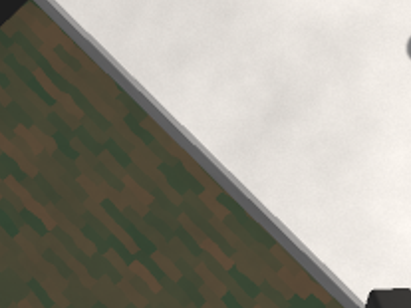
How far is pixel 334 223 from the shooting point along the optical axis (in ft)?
0.812

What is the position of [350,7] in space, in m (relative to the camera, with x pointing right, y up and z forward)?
(0.057, 0.058, 0.270)

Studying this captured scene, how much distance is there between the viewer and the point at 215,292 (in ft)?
3.387

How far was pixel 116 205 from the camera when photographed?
3.512 feet

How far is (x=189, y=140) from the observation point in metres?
0.258

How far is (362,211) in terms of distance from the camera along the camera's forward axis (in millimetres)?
249

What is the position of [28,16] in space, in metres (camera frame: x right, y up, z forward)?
(-0.320, 0.247, 1.160)

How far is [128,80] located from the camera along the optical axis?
0.266m

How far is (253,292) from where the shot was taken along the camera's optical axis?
3.386 feet

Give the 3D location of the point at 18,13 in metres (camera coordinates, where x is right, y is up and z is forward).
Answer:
(-0.339, 0.255, 1.162)

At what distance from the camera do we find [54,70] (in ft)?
3.718

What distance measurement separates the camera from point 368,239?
246mm
